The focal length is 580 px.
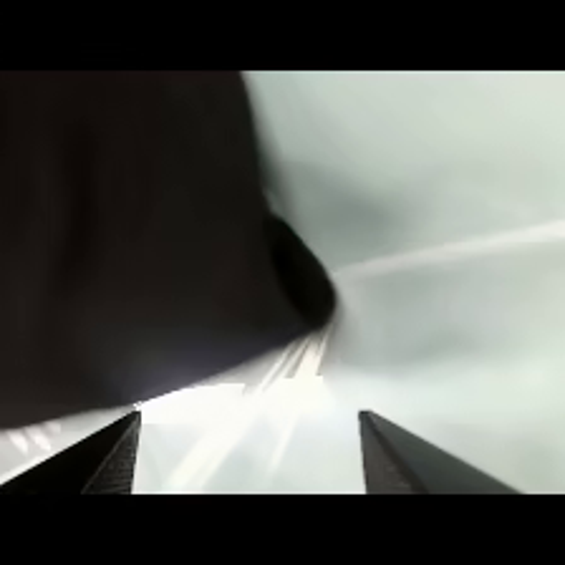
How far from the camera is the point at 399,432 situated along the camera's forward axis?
17.2 cm

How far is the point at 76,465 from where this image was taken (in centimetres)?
14.7

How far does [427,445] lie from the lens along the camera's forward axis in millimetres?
161

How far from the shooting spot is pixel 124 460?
0.575ft

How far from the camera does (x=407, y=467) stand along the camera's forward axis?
0.15 meters

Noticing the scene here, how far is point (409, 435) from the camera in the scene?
0.554 ft
